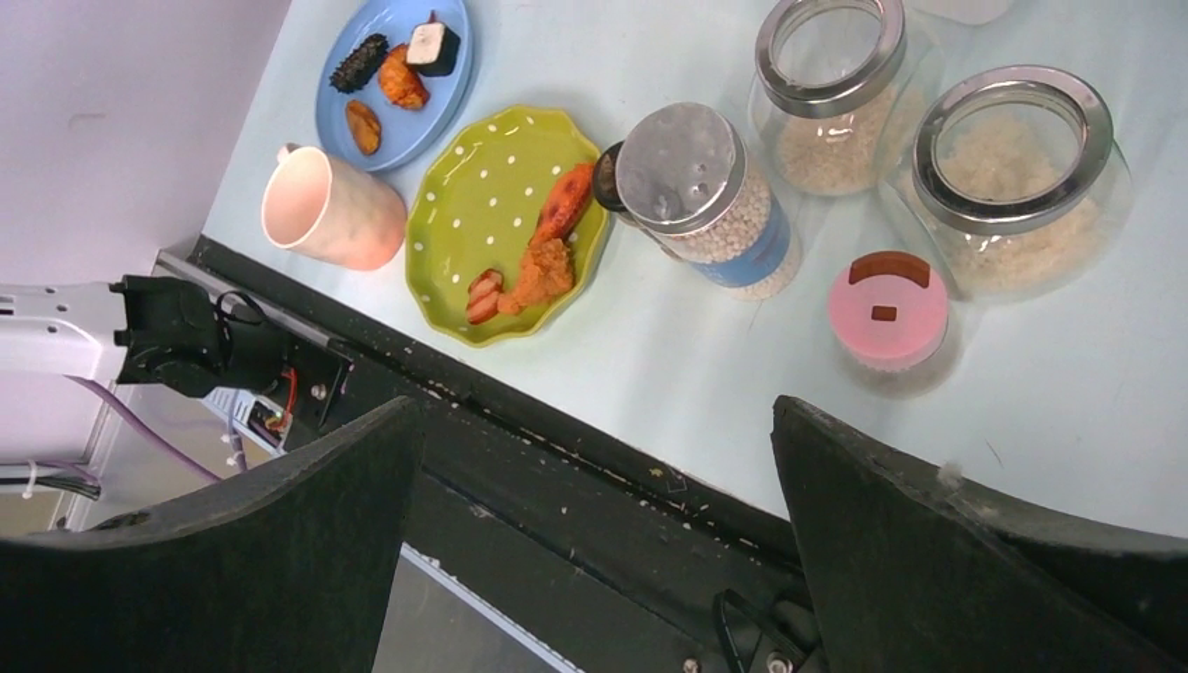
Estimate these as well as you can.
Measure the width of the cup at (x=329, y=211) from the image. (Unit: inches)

3.2 in

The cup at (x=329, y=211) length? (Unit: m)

0.119 m

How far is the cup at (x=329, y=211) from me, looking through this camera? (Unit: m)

0.476 m

